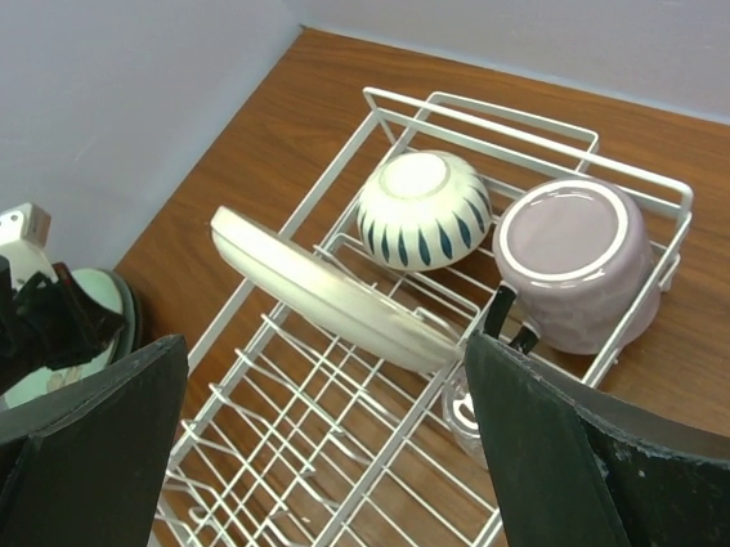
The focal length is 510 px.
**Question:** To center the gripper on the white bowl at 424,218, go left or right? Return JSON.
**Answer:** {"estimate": "right"}

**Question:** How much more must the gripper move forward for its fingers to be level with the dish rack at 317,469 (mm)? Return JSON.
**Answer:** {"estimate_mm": 77}

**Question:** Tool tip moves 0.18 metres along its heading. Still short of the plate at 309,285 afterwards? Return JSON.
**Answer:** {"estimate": false}

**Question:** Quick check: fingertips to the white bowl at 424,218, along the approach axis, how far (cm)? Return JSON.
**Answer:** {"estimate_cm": 20.3}

